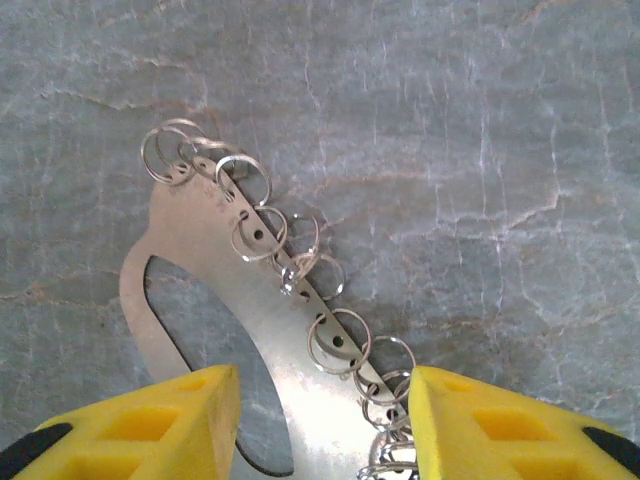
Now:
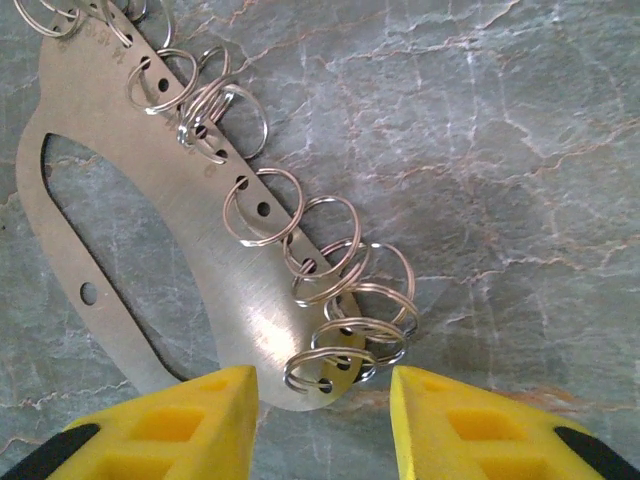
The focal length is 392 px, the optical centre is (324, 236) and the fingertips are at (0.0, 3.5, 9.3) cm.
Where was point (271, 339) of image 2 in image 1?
[340, 443]
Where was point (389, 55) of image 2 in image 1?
[438, 237]
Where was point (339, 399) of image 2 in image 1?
out of view
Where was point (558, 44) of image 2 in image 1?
[561, 248]
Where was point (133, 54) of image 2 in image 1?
[234, 207]
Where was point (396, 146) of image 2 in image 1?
[442, 304]
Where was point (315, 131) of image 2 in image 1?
[380, 285]
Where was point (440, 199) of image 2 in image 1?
[475, 347]
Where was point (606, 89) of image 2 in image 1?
[594, 284]
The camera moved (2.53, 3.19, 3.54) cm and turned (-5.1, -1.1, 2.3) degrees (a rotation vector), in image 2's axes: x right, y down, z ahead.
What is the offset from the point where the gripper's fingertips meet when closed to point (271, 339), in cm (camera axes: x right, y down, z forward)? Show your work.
Same point in image 1: (340, 443)
Lens distortion: small
Without the rotation = (340, 443) rotated by (5.1, 1.1, -2.3) degrees = (354, 400)
Parallax in x = 354 − 271 = 83 px
Pixels from centre = 354 − 324 = 30 px
Depth = (focal length × move right − pixels from centre × move ahead) ÷ parallax = (392 × 2.53 − 30 × 3.54) ÷ 83 = (991.76 − 106.2) ÷ 83 = 885.56 ÷ 83 = 10.7 cm
Right of the camera = (x − centre x) × depth ÷ focal length = (271 − 324) × 10.7 ÷ 392 = -1.4 cm
Down from the camera = (y − centre y) × depth ÷ focal length = (339 − 236) × 10.7 ÷ 392 = 2.8 cm
From the fingertips = (right, down, depth) − fingertips = (-1.4, 2.8, 10.7) − (0.0, 3.5, 9.3) = (-1.4, -0.7, 1.4) cm
Between the fingers? no
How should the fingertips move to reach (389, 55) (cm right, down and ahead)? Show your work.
Same point in image 1: (438, 237)
Lens distortion: small
Without the rotation = (438, 237) rotated by (5.1, 1.1, -2.3) degrees = (446, 197)
Parallax in y = 197 − 55 = 142 px
Pixels from centre = 197 − 236 = -39 px
Depth = (focal length × move down − pixels from centre × move ahead) ÷ parallax = (392 × 3.19 − (-39) × 3.54) ÷ 142 = (1250.48 − (-138.06)) ÷ 142 = 1388.54 ÷ 142 = 9.8 cm
Right of the camera = (x − centre x) × depth ÷ focal length = (389 − 324) × 9.8 ÷ 392 = 1.6 cm
Down from the camera = (y − centre y) × depth ÷ focal length = (55 − 236) × 9.8 ÷ 392 = -4.5 cm
From the fingertips = (right, down, depth) − fingertips = (1.6, -4.5, 9.8) − (0.0, 3.5, 9.3) = (1.6, -8.0, 0.5) cm
Between the fingers? no
